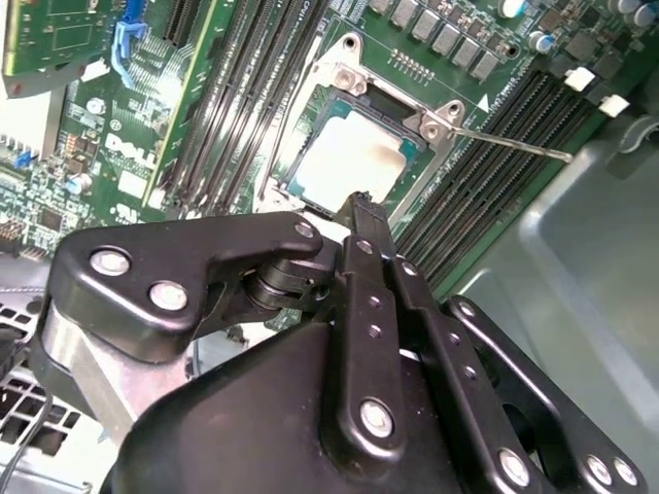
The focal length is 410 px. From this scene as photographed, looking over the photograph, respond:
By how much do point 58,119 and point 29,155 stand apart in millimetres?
29

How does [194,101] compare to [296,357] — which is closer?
[296,357]

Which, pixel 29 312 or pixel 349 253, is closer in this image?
pixel 349 253

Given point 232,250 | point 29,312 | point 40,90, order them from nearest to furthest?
point 232,250 < point 40,90 < point 29,312

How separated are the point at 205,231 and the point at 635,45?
7.60 inches

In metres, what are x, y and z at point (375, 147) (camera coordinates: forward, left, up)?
(0.191, -0.022, 0.045)

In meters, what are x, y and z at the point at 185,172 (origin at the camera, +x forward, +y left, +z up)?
(0.204, 0.071, 0.036)

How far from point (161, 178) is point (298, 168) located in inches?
2.52

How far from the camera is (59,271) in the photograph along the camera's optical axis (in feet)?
0.221

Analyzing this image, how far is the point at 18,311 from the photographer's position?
273 millimetres

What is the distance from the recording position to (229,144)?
0.648 feet

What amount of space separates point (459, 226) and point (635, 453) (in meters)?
0.121

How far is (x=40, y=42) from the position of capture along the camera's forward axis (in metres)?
0.125

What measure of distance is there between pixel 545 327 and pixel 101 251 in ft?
0.546

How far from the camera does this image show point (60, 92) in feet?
0.615

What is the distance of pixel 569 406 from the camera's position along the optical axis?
99 mm

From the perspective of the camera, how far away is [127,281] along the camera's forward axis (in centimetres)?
6.9

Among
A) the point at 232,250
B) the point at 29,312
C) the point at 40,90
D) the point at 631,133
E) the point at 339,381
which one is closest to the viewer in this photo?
the point at 339,381

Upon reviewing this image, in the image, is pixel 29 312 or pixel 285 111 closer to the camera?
pixel 285 111

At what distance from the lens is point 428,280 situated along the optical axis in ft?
0.770

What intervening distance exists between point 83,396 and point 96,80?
16.4 cm

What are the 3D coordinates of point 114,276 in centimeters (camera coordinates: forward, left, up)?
(6.9, 3.6, -0.6)

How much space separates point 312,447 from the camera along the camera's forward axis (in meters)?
0.062
